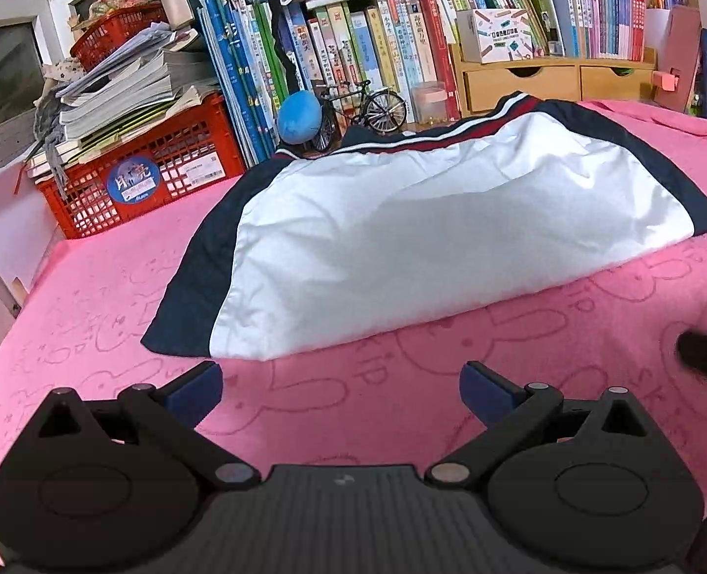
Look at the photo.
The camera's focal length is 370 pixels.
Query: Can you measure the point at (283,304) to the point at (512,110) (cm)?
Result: About 33.2 cm.
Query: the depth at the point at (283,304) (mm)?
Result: About 234 mm.
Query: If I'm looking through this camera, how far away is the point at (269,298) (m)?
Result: About 0.239 m.
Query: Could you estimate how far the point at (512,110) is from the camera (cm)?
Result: About 35.6 cm.
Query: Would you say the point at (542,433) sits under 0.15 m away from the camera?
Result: Yep.
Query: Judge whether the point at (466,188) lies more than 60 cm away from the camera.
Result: Nope.
